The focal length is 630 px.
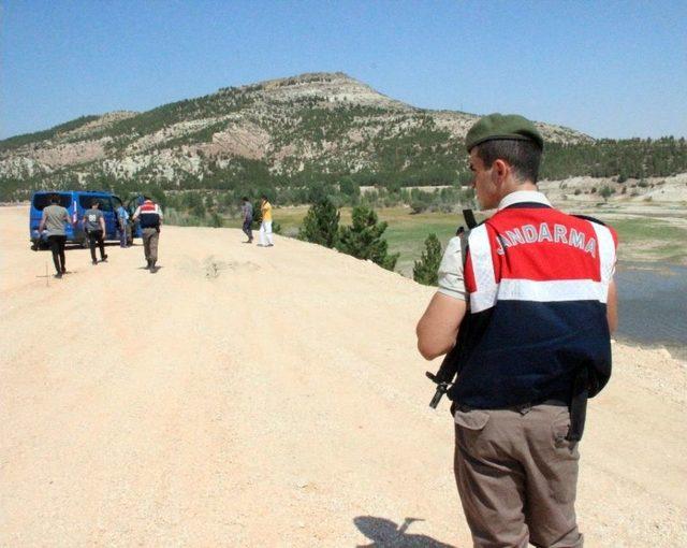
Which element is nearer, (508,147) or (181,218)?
(508,147)

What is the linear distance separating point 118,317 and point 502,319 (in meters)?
8.81

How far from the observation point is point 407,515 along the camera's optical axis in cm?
428

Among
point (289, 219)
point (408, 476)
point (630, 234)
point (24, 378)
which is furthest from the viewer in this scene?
point (289, 219)

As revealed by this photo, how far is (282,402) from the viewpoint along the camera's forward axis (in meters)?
6.41

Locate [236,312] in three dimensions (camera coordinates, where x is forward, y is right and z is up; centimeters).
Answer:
(1049, -177, -63)

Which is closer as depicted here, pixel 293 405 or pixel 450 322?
pixel 450 322

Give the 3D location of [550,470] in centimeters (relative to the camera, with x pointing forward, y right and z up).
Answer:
(240, 78, -74)

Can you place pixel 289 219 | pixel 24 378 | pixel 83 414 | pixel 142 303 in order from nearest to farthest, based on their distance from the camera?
pixel 83 414 → pixel 24 378 → pixel 142 303 → pixel 289 219

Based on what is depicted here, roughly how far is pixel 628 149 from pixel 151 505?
81.8 metres

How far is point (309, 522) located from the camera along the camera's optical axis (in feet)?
13.7

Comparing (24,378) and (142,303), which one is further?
(142,303)

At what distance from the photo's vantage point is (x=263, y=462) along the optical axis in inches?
198

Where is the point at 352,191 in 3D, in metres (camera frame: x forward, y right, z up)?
(74.50, 1.07, 9.65)

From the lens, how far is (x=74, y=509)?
14.2 feet

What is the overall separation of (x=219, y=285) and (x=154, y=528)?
362 inches

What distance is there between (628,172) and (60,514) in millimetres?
67548

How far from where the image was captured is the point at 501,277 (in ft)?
7.42

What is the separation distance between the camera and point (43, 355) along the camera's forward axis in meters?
8.08

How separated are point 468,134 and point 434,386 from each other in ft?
17.3

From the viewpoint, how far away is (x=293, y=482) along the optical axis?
469 cm

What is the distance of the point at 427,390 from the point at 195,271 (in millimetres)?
9040

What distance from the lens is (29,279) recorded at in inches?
572
